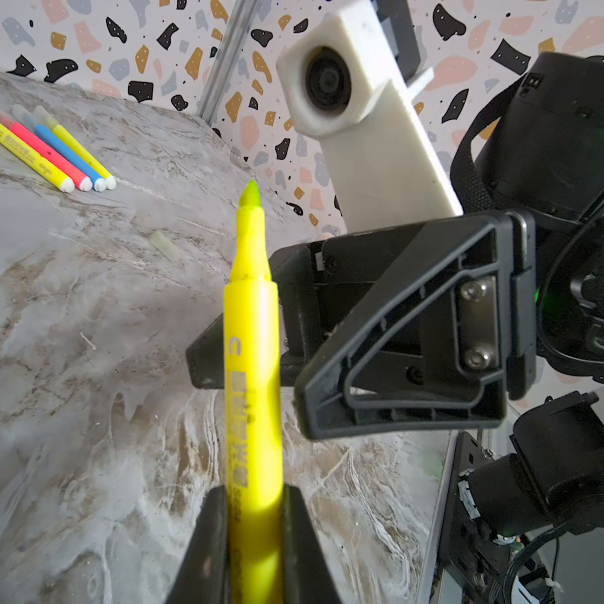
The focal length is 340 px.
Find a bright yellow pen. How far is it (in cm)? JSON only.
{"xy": [42, 114], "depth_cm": 40.7}
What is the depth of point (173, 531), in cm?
21.2
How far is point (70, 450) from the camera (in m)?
0.211
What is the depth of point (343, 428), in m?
0.090
